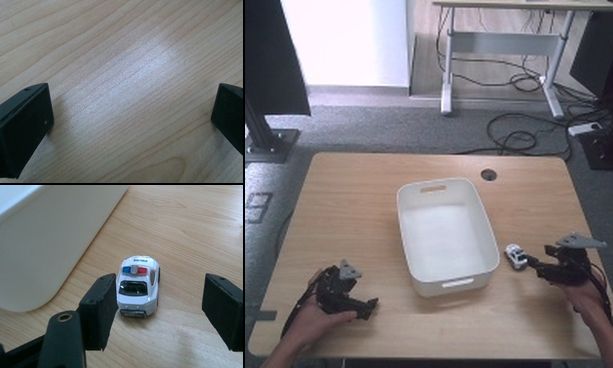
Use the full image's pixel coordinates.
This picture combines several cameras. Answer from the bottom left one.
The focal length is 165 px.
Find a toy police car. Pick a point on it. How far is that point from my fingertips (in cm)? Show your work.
Where the fingertips would meet: at (158, 289), depth ≈ 11.2 cm
Toy police car: at (138, 285), depth ≈ 13.8 cm
Forward = object depth - fingertip depth = 13.8 - 11.2 = 2.6 cm
Right of the fingertips ≈ -1.4 cm
Down from the fingertips ≈ -0.1 cm
Total distance = sqrt(forward^2 + right^2 + down^2) = sqrt(2.6^2 + (-1.4)^2 + (-0.1)^2) = 3.0 cm
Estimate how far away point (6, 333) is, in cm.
15.4
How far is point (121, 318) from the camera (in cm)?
15.5
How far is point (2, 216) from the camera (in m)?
0.10
